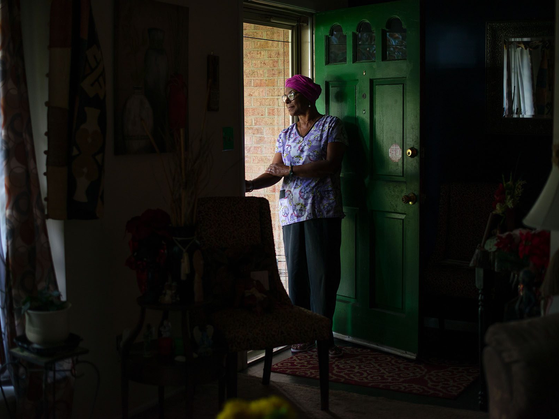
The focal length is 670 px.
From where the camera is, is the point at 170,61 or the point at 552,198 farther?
the point at 170,61

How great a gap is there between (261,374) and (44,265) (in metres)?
1.66

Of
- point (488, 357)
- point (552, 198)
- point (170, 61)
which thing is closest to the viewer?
point (488, 357)

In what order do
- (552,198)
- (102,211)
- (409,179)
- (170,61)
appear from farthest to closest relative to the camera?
(409,179)
(170,61)
(102,211)
(552,198)

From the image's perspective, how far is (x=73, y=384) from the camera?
2765mm

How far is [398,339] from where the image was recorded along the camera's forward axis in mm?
4165

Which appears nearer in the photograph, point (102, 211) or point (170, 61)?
point (102, 211)

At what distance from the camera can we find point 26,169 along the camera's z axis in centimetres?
261

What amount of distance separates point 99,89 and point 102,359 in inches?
48.3

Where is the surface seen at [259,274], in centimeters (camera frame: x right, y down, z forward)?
(-10, 33, 336)

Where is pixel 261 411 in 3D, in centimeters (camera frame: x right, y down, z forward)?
(-3, 37, 123)

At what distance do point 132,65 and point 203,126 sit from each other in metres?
0.43

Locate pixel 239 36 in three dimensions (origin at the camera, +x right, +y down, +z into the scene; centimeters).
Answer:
(-23, -100, 385)

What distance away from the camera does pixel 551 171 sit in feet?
7.98

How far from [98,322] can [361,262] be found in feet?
6.18

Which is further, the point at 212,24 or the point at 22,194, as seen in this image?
the point at 212,24

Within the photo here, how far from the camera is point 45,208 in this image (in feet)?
9.10

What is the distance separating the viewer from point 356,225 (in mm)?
4337

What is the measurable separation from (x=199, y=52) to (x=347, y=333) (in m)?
2.07

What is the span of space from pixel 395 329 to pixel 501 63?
185 centimetres

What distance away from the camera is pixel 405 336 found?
4131 millimetres

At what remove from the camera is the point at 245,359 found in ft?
13.1

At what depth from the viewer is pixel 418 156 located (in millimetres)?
3987
